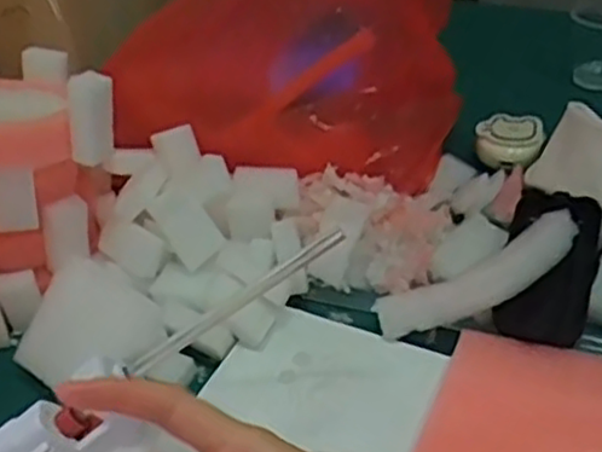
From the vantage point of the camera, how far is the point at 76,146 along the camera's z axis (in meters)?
0.469

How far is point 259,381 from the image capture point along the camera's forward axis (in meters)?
0.474

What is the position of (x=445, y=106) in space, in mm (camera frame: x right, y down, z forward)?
(105, -86, 606)

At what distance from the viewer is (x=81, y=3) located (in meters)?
0.731

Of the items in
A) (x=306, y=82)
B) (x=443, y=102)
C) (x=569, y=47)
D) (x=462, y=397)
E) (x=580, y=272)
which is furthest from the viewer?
(x=569, y=47)

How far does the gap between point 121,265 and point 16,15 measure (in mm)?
310

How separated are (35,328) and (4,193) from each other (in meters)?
0.082

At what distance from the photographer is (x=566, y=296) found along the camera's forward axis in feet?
1.546

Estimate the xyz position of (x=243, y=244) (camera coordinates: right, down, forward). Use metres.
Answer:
(-0.037, 0.012, 0.521)

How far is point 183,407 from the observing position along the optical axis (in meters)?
0.282

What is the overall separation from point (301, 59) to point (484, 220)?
161mm

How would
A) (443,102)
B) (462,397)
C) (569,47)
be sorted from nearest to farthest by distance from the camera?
1. (462,397)
2. (443,102)
3. (569,47)

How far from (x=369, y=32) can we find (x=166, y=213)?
0.169 m

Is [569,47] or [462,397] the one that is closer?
[462,397]

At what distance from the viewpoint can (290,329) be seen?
1.635 feet

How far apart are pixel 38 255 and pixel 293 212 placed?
167 mm

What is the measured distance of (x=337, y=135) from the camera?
1.779 feet

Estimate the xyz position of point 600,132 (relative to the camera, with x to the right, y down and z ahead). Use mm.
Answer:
(189, -59, 527)

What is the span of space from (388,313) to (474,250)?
0.088 m

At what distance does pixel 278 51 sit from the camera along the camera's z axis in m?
0.548

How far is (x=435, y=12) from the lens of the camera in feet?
1.750

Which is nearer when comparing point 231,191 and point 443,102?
point 231,191

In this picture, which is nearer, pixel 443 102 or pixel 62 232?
pixel 62 232
